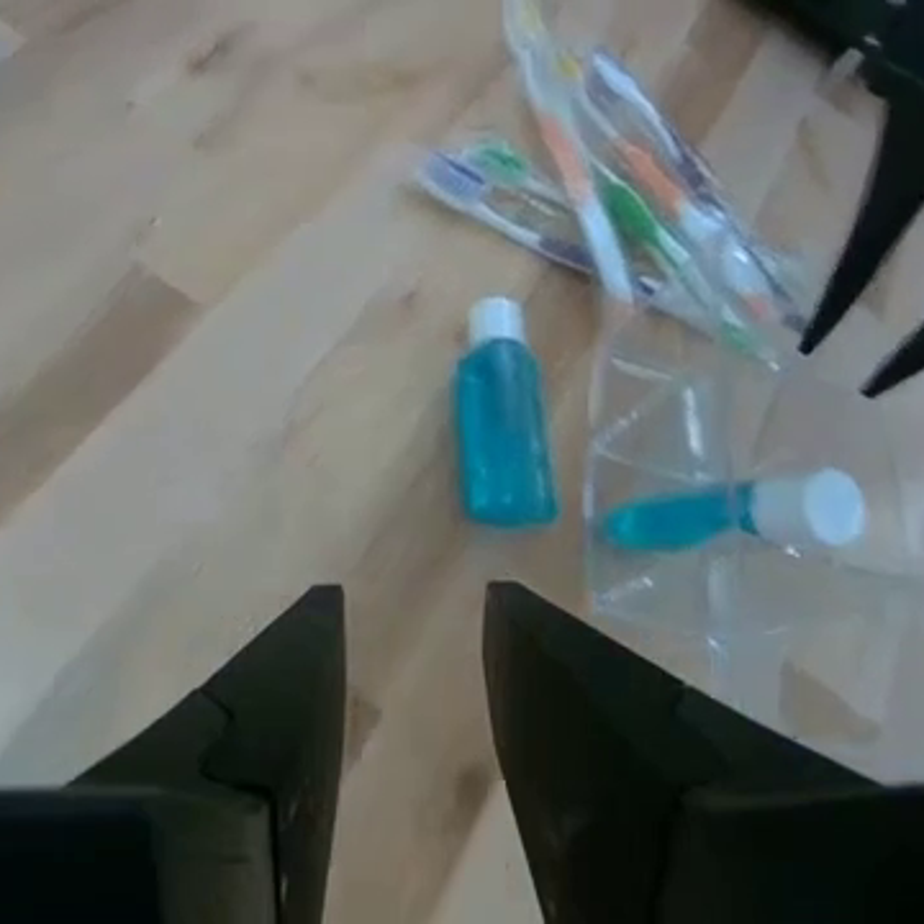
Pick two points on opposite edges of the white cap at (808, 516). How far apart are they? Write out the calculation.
True size ≈ 2.0 cm
Edge pixels: (808, 476), (808, 545)
Size in the image = 545 - 476 = 69 px
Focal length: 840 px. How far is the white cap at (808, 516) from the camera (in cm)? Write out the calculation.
Depth = focal length * true size / size in the image = 840 * 2.0 / 69 = 24.3 cm
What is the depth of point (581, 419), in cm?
34.5
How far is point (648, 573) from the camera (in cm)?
32.3
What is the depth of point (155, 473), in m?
0.276
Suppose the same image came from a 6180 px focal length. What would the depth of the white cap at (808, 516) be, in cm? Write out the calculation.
Depth = focal length * true size / size in the image = 6180 * 2.0 / 69 = 179.1 cm
